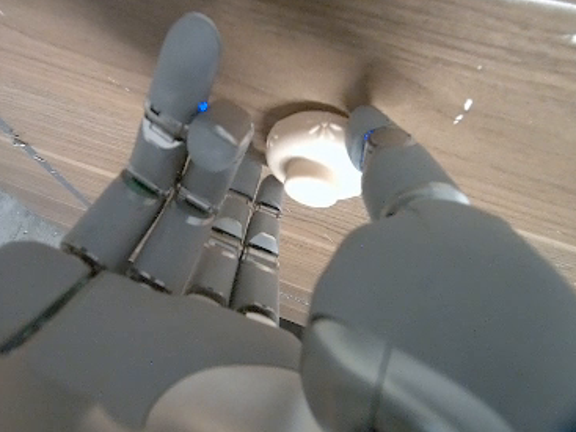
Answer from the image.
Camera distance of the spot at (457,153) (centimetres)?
Approximately 15.5 cm.
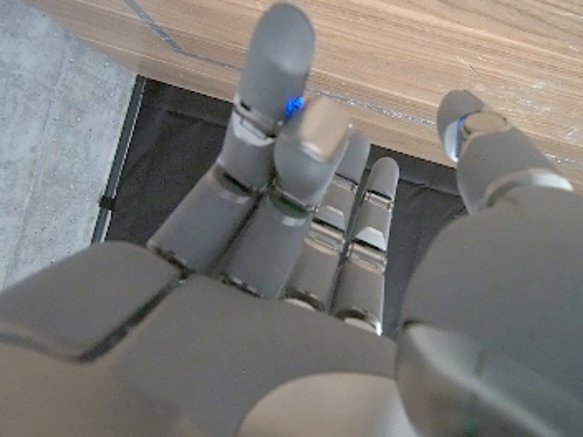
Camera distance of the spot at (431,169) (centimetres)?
Approximately 74.4 cm.
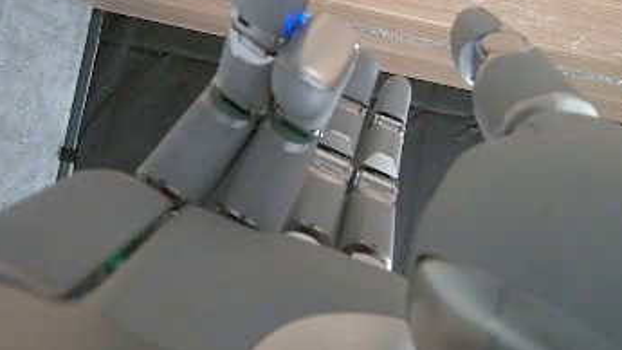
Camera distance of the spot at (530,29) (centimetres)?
Approximately 37.7 cm.
